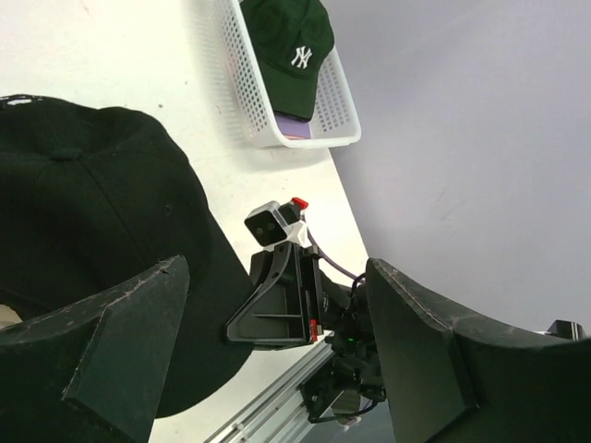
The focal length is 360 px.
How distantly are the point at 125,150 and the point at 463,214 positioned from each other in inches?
27.16

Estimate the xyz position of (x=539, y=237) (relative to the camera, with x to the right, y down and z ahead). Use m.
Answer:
(0.472, 0.024, 0.674)

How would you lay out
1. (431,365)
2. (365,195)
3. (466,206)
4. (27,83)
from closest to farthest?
(431,365), (27,83), (466,206), (365,195)

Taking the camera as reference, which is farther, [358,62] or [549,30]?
[358,62]

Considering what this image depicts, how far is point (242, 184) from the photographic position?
2.122 feet

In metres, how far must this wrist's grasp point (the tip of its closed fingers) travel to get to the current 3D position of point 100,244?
0.148

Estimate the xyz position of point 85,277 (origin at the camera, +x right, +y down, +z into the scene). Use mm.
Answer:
(-138, 36, 245)

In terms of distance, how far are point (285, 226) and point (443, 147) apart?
1.613 feet

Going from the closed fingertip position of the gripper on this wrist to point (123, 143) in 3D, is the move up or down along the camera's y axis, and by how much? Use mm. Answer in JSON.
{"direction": "up", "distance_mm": 76}

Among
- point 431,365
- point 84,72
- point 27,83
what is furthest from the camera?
point 84,72

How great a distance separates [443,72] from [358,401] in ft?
2.159

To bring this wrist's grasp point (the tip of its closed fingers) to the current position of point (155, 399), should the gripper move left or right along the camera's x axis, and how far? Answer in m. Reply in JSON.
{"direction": "left", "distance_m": 0.037}

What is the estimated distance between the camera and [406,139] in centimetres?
78.2

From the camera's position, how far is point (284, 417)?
600 mm

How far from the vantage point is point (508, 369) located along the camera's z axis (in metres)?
0.052

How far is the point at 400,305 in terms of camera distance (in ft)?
0.336

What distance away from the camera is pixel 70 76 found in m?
0.482

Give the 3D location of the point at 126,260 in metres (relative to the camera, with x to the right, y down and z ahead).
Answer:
(-0.111, 0.024, 0.247)

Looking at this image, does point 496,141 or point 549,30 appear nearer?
point 549,30

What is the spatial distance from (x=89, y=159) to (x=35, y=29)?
14.23 inches

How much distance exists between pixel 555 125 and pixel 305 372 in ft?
2.005

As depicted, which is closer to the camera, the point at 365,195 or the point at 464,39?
the point at 464,39

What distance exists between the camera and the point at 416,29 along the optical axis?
712mm

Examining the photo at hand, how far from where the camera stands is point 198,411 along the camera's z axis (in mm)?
502

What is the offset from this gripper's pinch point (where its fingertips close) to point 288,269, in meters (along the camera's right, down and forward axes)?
(0.005, 0.028, 0.210)

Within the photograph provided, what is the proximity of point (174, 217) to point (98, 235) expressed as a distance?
0.055 meters

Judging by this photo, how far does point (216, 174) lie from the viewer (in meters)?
0.613
